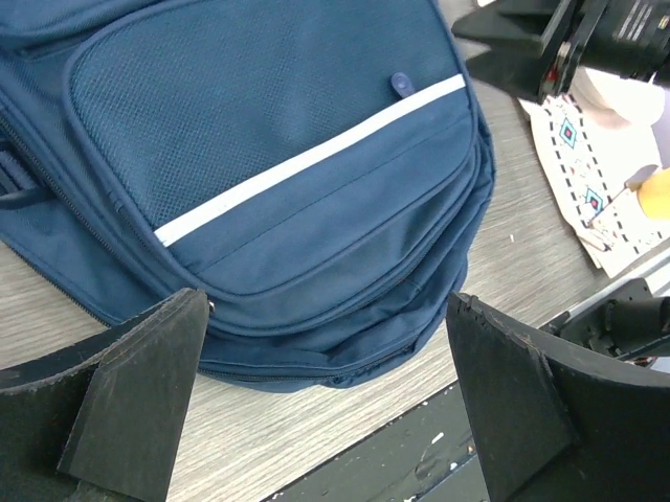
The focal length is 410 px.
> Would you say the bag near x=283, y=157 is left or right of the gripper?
left
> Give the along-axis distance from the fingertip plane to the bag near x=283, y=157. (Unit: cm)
9.9 cm
